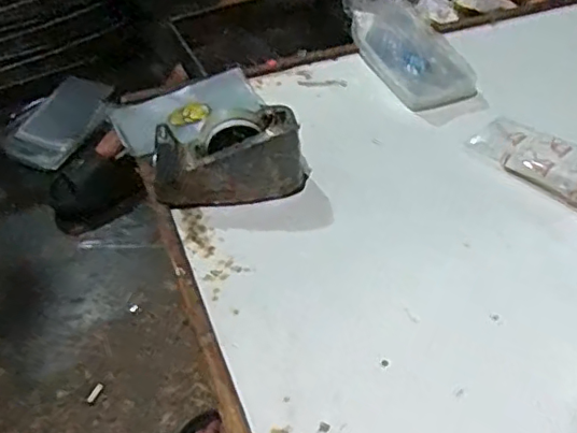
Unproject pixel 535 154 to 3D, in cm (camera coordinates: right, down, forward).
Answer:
(34.3, -8.7, 88.4)

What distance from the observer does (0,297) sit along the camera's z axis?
117.4 centimetres

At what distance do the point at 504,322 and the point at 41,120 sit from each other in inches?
42.84

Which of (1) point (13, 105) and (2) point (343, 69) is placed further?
(1) point (13, 105)

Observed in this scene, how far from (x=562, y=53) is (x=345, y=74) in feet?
1.355

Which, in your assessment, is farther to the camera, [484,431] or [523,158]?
[523,158]

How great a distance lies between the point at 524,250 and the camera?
2.678ft

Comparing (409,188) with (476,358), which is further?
(409,188)

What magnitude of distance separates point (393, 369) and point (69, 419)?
530 millimetres

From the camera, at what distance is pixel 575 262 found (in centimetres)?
79.7

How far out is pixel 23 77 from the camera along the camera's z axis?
139.4 cm

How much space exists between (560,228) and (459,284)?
0.562 feet

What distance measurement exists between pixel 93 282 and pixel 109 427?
270mm

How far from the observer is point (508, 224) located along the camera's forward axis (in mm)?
848

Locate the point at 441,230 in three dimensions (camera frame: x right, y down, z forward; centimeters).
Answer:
(20.3, 1.8, 83.9)

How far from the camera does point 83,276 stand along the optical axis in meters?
1.113

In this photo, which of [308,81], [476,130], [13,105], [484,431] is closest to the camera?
[484,431]

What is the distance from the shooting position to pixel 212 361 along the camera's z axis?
71.3 cm

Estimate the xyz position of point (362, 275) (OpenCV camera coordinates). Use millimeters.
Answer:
(92, 74, 788)

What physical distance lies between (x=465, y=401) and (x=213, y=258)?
346 millimetres

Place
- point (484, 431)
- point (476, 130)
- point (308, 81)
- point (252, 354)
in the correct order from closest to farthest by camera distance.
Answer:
1. point (484, 431)
2. point (252, 354)
3. point (476, 130)
4. point (308, 81)

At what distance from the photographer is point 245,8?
1.481 meters

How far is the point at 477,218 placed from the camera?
33.55 inches
